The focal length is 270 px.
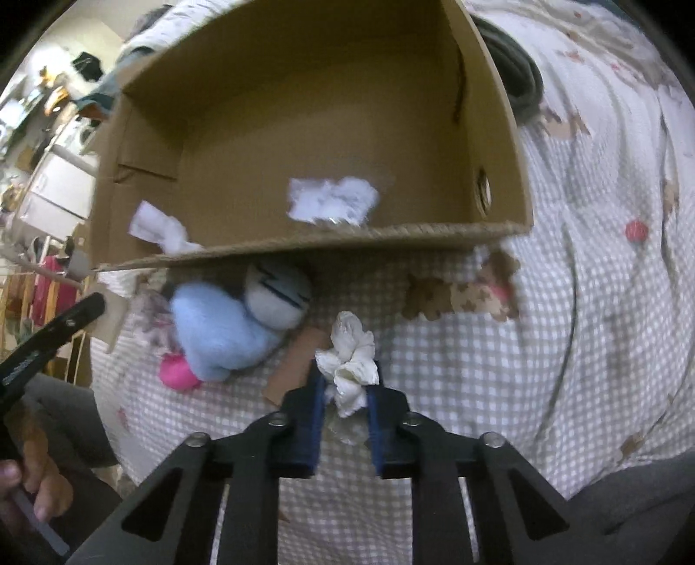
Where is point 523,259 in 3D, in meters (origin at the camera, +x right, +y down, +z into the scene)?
(0.104, -0.025, 0.130)

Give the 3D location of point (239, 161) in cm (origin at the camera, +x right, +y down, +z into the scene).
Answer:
(-9.5, -12.5, 20.2)

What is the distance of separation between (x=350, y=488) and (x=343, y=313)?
0.311ft

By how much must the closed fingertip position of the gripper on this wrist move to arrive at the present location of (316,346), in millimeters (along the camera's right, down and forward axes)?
(-18, -11, 21)

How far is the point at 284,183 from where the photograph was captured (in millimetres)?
190

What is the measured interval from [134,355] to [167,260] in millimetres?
163

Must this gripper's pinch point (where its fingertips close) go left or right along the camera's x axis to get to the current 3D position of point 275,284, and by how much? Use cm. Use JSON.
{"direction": "left", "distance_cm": 3.5}

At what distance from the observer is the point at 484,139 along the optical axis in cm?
9.2

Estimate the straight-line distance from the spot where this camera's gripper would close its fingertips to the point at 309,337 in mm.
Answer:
35

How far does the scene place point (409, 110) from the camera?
16.0 centimetres

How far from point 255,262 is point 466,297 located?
0.120 m

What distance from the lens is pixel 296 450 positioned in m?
0.070

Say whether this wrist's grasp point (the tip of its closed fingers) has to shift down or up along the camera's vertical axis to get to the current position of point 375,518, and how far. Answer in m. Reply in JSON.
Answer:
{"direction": "down", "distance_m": 0.085}

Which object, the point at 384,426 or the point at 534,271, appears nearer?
the point at 384,426

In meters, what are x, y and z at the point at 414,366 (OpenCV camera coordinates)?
(0.035, 0.033, 0.131)

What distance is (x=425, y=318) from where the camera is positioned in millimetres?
143

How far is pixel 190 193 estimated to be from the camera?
22.1 centimetres

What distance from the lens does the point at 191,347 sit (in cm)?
12.3

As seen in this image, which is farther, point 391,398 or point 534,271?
point 534,271

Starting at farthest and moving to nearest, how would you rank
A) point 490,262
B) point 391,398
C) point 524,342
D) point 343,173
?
point 343,173 > point 490,262 > point 524,342 > point 391,398

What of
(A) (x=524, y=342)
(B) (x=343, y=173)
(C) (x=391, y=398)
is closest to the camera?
(C) (x=391, y=398)

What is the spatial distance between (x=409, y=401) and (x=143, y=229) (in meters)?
0.246

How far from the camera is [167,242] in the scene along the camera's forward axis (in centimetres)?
20.2

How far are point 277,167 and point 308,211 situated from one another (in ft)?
0.195

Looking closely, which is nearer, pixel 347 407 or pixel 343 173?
pixel 347 407

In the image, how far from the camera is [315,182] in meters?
0.181

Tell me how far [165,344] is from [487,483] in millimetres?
177
